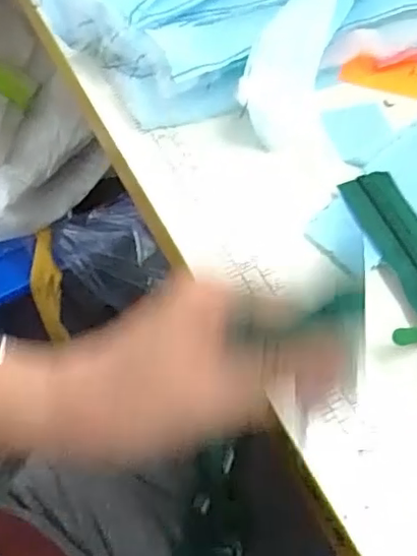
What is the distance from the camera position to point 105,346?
23.4 centimetres

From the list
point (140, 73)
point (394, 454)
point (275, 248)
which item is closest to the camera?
point (394, 454)

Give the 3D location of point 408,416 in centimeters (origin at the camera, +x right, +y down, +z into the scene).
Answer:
(9.2, 6.3, 27.3)

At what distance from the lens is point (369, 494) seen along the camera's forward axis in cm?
25.7

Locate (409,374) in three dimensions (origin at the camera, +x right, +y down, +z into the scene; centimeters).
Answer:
(9.5, 4.6, 28.2)

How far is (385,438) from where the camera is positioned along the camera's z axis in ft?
0.88

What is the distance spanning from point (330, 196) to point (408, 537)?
17.5cm

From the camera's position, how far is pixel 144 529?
16.03 inches

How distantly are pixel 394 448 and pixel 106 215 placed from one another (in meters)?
0.44

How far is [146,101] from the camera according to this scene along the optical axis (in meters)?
0.36

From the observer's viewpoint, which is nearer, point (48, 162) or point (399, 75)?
point (399, 75)

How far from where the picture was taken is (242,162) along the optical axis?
1.157 ft

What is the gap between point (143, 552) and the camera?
403 mm

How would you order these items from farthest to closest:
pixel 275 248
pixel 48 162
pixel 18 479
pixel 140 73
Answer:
pixel 48 162, pixel 18 479, pixel 140 73, pixel 275 248

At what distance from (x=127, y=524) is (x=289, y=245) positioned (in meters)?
0.22

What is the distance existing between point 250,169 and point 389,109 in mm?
99

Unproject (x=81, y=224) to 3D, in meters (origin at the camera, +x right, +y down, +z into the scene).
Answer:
(-0.132, -0.057, 0.636)

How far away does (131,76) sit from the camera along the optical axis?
366mm

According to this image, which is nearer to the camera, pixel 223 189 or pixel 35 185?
pixel 223 189

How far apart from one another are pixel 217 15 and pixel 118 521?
0.34m

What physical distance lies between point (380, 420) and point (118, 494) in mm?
215

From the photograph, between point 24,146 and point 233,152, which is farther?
point 24,146

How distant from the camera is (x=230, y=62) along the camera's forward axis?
0.36 metres
